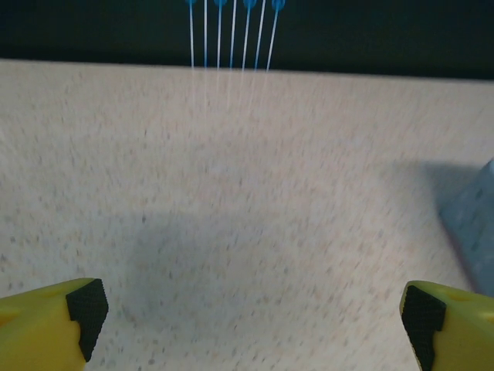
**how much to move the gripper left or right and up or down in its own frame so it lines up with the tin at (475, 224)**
right 18.8 cm, down 7.0 cm

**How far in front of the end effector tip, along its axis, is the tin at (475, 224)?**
14.4 cm

